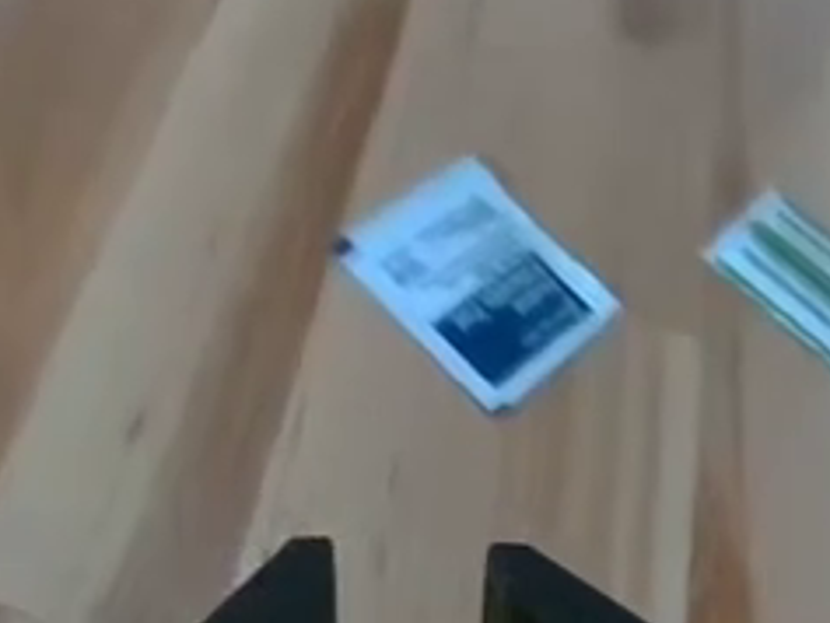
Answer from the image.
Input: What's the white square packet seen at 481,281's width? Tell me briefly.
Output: The width across the white square packet seen at 481,281 works out to 5.1 centimetres.
